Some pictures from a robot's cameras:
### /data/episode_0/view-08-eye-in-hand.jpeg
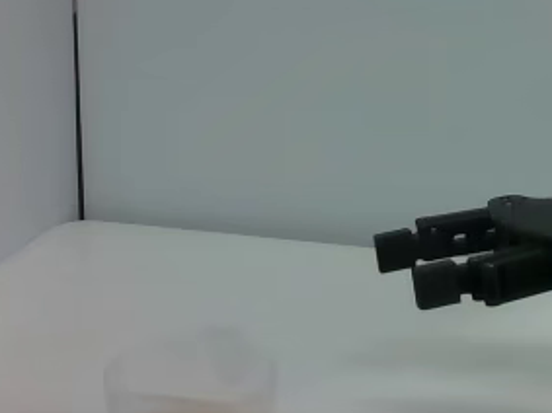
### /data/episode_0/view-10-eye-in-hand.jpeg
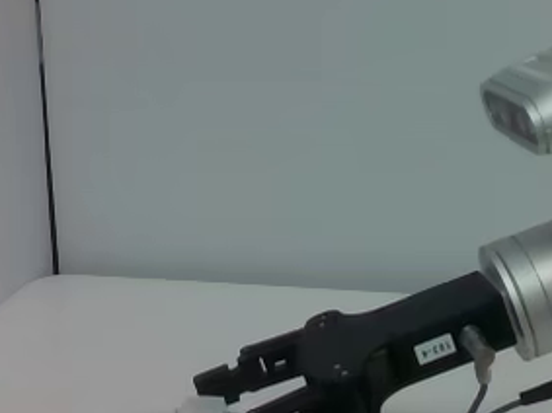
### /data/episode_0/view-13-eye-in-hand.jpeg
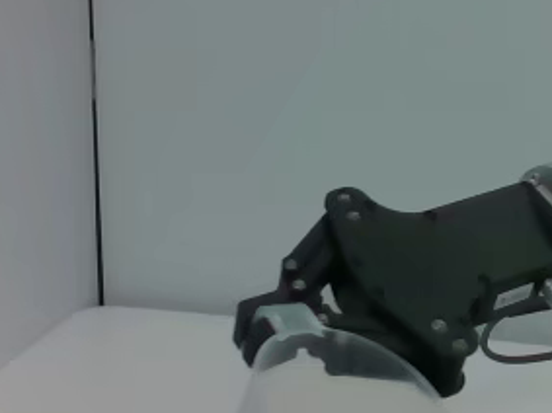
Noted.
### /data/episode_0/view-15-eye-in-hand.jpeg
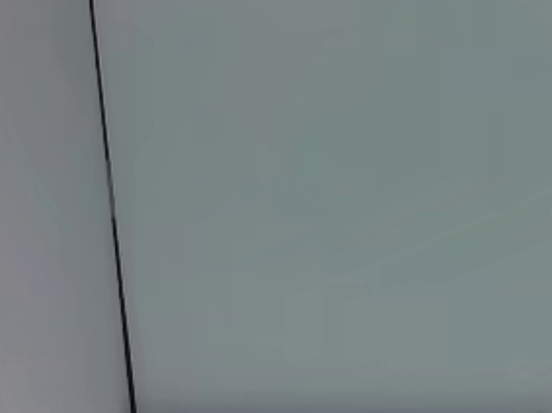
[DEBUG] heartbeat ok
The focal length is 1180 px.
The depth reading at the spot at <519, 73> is 82.8 cm.
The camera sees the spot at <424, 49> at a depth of 84.2 cm.
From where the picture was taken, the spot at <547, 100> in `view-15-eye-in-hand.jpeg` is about 82.7 cm away.
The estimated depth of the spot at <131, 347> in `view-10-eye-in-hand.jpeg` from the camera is 77.5 cm.
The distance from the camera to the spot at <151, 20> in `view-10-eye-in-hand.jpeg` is 85.6 cm.
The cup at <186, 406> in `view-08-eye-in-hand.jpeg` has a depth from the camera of 47.8 cm.
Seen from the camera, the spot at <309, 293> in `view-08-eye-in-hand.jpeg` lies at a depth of 78.5 cm.
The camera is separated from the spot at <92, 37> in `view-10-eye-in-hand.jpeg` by 87.1 cm.
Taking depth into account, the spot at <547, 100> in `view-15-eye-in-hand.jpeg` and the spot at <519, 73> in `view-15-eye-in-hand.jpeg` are 2.7 cm apart.
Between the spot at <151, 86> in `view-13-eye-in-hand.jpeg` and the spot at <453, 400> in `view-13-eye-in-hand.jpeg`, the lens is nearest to the spot at <453, 400> in `view-13-eye-in-hand.jpeg`.
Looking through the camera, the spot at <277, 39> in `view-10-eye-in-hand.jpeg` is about 83.9 cm away.
